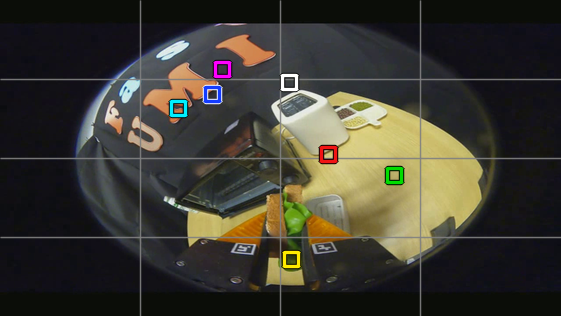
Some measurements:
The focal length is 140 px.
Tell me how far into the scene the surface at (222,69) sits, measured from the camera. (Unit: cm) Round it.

Depth: 47 cm.

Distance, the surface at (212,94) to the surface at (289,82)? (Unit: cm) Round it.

Close to 38 cm.

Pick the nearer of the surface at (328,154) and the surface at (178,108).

The nearer one is the surface at (328,154).

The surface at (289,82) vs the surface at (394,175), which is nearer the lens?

The surface at (394,175), I think.

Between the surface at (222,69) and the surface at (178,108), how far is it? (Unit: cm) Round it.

Estimated: 32 cm.

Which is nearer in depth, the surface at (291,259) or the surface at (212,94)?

The surface at (291,259), it seems.

